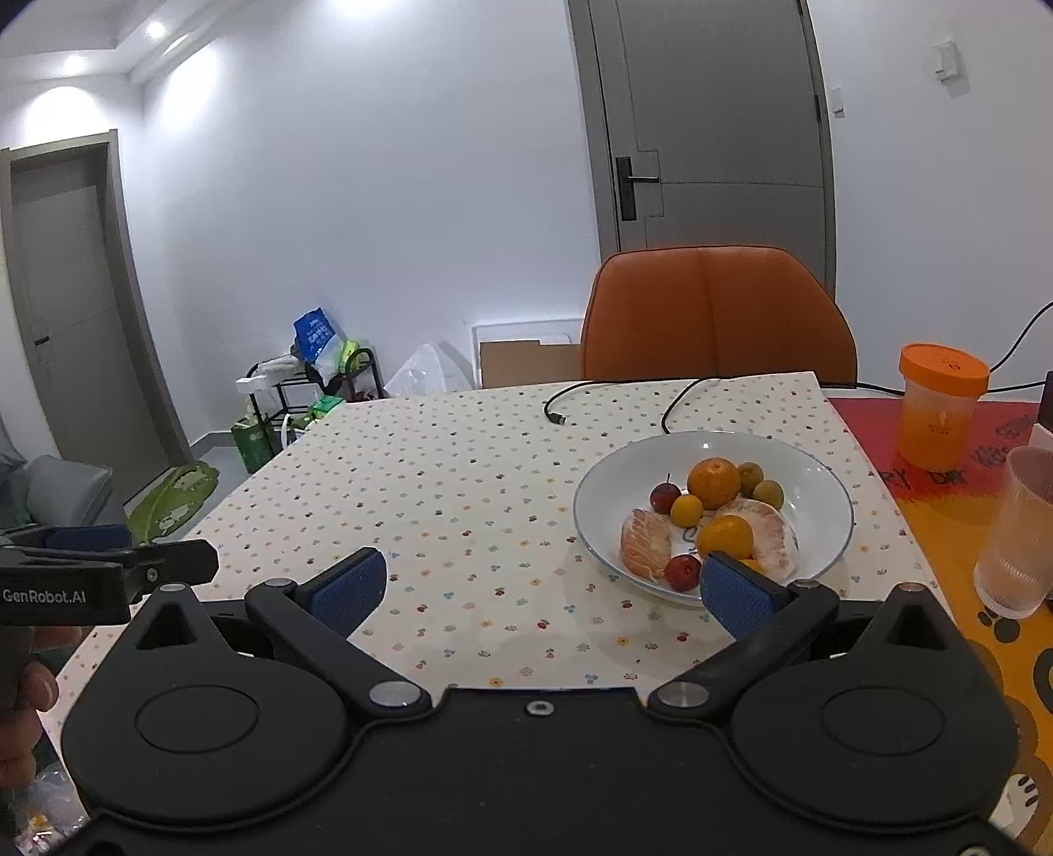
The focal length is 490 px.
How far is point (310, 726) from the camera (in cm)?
4.6
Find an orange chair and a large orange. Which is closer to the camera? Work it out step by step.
Orange chair: at (718, 310), depth ≈ 77.0 cm
Large orange: at (715, 482), depth ≈ 36.2 cm
Compare the depths: 36.2 < 77.0
Closer: large orange
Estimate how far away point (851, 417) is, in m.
0.492
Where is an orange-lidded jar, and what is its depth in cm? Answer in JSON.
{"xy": [942, 409], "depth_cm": 34.6}
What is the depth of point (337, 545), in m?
0.404
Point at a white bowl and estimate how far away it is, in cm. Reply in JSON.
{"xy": [823, 484], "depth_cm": 33.7}
